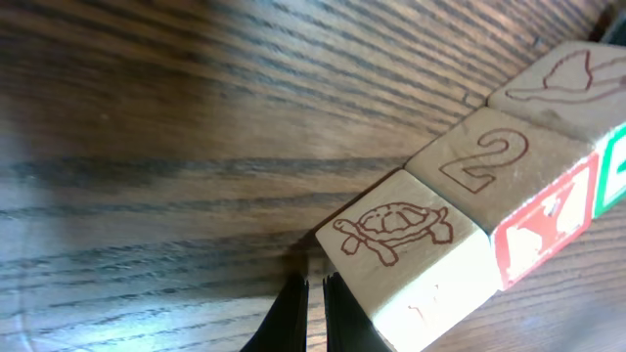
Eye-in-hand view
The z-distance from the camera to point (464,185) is 79 mm.
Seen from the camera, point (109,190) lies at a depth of 62 mm.
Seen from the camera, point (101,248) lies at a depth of 67 mm.
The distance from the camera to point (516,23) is 80 mm.
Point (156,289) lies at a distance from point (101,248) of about 18 mm.
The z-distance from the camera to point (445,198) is 79 mm.
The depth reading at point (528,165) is 75 mm.
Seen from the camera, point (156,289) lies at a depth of 78 mm.
